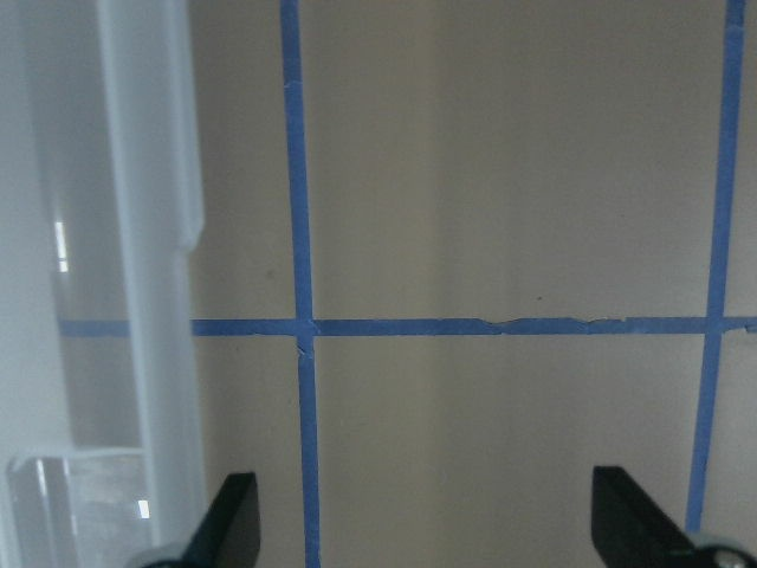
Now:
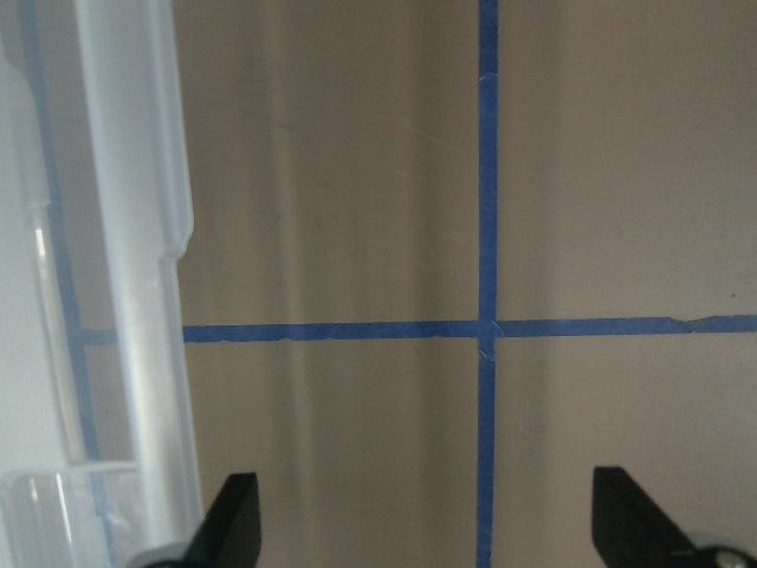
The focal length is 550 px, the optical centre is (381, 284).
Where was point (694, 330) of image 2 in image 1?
[504, 332]
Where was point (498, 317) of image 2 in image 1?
[315, 316]
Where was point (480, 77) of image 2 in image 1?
[285, 85]
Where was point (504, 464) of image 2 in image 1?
[328, 461]
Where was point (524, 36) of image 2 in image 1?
[325, 46]
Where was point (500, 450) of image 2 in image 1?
[324, 446]
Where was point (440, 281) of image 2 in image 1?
[257, 280]
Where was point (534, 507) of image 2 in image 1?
[359, 503]
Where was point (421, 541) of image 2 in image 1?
hidden
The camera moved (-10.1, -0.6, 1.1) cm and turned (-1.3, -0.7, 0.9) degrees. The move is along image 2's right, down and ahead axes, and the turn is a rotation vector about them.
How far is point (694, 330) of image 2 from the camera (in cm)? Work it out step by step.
Same point in image 1: (504, 332)
Lens distortion: small
With the camera's turn undone = (504, 332) rotated by (1.3, 0.7, -0.9) degrees = (512, 318)
Disparity in x = 512 - 694 = -182 px
Pixels from centre = 512 - 381 = 131 px
Depth = (focal length * move right - pixels from centre * move ahead) / disparity = (550 * (-10.1) - 131 * 1.1) / (-182) = (-5555 - 144.1) / (-182) = -5699.1 / (-182) = 31.3 cm
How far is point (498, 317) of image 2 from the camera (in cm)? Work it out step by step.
Same point in image 1: (315, 316)
Lens distortion: small
With the camera's turn undone = (315, 316) rotated by (1.3, 0.7, -0.9) degrees = (322, 304)
Disparity in x = 322 - 498 = -176 px
Pixels from centre = 322 - 381 = -59 px
Depth = (focal length * move right - pixels from centre * move ahead) / disparity = (550 * (-10.1) - (-59) * 1.1) / (-176) = (-5555 - (-64.9)) / (-176) = -5490.1 / (-176) = 31.2 cm
